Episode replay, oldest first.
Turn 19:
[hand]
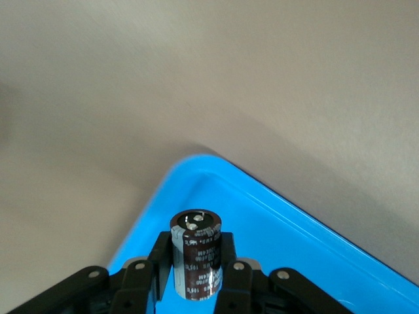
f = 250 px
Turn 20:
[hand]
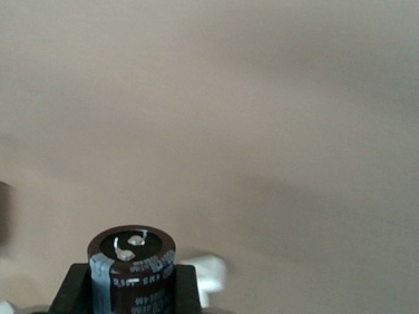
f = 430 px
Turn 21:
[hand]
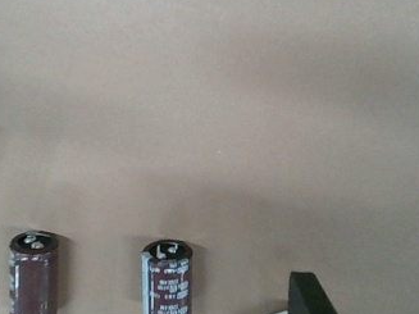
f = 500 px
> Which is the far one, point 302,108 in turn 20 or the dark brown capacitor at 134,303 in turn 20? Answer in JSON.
{"estimate": "point 302,108 in turn 20"}
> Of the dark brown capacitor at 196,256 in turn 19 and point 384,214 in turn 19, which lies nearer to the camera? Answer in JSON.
{"estimate": "dark brown capacitor at 196,256 in turn 19"}
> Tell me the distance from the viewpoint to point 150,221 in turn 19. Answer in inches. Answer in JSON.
{"estimate_in": 8.9}
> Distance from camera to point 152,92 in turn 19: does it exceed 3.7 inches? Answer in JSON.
{"estimate": true}
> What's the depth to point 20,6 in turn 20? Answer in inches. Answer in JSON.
{"estimate_in": 9.5}
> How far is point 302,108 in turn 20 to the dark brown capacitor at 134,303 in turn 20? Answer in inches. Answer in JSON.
{"estimate_in": 6.2}
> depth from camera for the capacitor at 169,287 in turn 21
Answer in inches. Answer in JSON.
{"estimate_in": 11.6}
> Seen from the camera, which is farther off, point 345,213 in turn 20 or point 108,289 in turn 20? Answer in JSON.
{"estimate": "point 345,213 in turn 20"}
